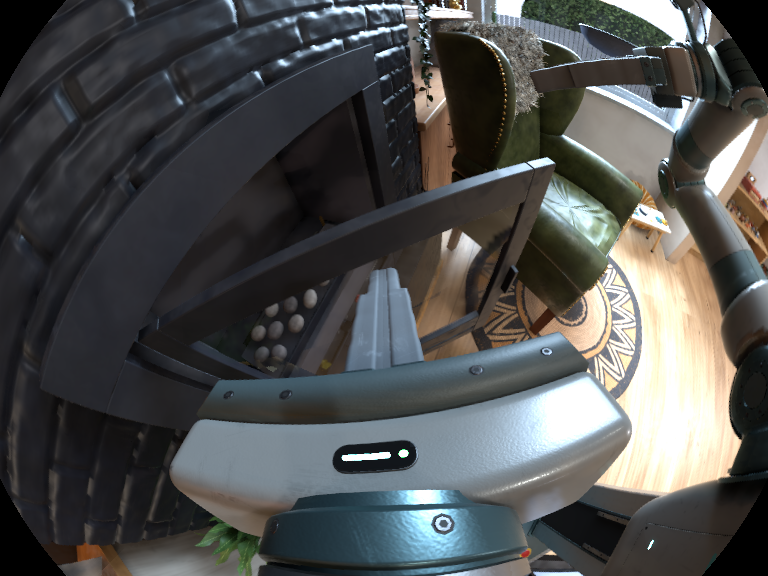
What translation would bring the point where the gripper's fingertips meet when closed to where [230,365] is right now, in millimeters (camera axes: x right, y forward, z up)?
(-204, 82, -107)

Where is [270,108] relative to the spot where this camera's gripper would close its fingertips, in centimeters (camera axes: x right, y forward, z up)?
(-13.6, 2.7, 21.0)

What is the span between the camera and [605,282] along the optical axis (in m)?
1.16

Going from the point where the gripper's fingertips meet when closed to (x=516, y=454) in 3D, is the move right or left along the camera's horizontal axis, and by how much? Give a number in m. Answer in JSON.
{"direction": "right", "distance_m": 0.027}

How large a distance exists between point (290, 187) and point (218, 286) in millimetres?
601

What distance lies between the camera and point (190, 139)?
17.9cm

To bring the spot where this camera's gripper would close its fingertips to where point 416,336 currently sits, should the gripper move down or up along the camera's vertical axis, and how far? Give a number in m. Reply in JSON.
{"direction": "down", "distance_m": 0.025}

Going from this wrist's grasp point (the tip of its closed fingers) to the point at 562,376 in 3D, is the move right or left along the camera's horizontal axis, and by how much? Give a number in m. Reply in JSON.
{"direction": "right", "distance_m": 0.050}

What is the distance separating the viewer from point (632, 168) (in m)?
1.26

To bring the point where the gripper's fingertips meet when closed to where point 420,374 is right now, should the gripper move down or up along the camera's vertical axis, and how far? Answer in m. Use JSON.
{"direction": "down", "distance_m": 0.029}

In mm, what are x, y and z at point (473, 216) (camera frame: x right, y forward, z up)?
(90, 242, 72)

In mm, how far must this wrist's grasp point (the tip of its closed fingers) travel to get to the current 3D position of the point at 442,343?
415

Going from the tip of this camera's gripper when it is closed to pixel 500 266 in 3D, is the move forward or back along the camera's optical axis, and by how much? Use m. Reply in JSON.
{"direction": "forward", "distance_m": 0.162}

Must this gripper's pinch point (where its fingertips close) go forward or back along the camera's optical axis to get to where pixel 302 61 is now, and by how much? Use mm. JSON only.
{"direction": "forward", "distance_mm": 57}

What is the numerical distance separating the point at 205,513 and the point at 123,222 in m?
0.57

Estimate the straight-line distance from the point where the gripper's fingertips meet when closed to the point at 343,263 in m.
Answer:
0.04

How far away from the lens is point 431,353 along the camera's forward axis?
1.15 meters

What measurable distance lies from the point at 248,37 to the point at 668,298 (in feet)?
7.65

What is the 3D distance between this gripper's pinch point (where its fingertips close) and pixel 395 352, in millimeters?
111

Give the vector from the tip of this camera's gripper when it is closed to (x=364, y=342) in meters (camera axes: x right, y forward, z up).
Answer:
(-0.010, -0.096, -0.028)
